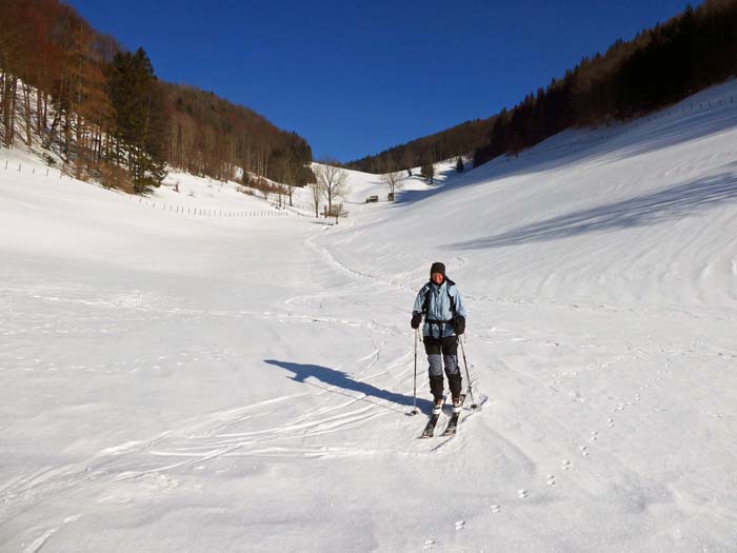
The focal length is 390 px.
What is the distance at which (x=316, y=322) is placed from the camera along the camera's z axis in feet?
31.1

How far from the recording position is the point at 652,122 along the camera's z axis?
120ft

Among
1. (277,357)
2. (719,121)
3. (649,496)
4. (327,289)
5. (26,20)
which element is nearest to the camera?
(649,496)

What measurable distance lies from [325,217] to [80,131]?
29.8m

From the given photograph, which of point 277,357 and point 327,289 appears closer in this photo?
point 277,357

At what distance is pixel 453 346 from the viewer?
4766 mm

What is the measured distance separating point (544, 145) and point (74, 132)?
62403 mm

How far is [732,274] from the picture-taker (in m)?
9.78

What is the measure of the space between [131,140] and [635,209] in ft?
147

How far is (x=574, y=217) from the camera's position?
17516 mm

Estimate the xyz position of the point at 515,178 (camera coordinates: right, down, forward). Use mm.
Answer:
(13193, -8796, 34844)

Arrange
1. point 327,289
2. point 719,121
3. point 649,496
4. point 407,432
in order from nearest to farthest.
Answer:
1. point 649,496
2. point 407,432
3. point 327,289
4. point 719,121

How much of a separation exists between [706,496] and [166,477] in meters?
4.46

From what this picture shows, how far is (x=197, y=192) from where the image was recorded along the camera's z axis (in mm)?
54938

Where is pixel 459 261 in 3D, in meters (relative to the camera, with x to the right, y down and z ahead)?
(3.82, -0.62, 16.25)

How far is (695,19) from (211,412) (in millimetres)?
69118

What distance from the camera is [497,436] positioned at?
13.7 ft

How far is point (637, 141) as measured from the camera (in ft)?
95.1

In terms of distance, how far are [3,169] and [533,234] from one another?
34.6 metres

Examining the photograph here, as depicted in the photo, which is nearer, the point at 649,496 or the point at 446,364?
the point at 649,496

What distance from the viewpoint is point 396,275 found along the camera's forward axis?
630 inches

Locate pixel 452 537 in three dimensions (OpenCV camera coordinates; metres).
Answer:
(0.59, 1.83, 2.72)

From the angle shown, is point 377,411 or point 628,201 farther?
point 628,201
